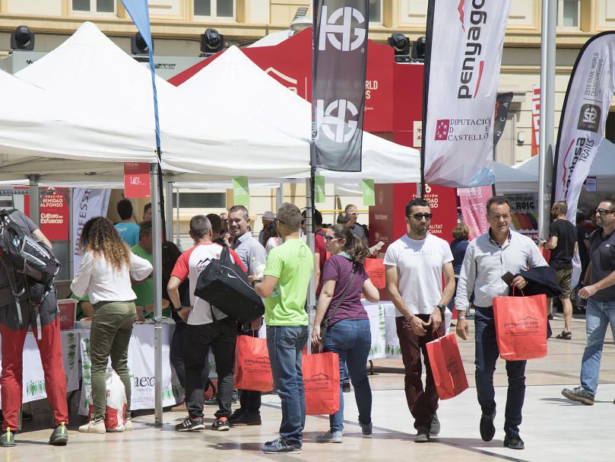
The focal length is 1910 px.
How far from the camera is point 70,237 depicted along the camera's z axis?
33787 millimetres

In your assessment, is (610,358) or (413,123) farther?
(413,123)

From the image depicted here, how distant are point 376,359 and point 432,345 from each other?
1061 centimetres

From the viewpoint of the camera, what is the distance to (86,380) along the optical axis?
53.1 feet

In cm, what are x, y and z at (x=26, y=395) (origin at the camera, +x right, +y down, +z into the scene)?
(-228, 133, 1544)

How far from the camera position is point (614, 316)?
57.8 feet

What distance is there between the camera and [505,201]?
14.2m

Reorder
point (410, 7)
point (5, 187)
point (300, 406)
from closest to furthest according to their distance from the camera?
point (300, 406)
point (5, 187)
point (410, 7)

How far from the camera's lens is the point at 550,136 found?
33.7 meters

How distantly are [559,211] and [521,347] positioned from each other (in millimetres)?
15839

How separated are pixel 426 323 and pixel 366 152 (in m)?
5.68

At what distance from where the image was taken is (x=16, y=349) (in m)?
14.3

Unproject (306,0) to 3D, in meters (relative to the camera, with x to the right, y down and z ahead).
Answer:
(-0.02, -6.36, 52.63)

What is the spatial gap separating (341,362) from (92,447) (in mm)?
3941

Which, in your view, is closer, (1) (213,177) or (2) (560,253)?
(1) (213,177)

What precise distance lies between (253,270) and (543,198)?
14.9 metres

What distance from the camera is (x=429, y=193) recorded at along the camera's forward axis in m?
31.6

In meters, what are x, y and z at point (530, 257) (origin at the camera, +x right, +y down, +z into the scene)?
(1.67, 0.20, 14.32)

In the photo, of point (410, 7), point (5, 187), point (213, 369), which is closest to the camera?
point (213, 369)

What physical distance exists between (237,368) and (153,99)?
2.30 meters

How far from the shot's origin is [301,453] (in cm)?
1382

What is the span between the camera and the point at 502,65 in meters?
55.1

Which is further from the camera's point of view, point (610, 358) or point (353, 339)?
point (610, 358)
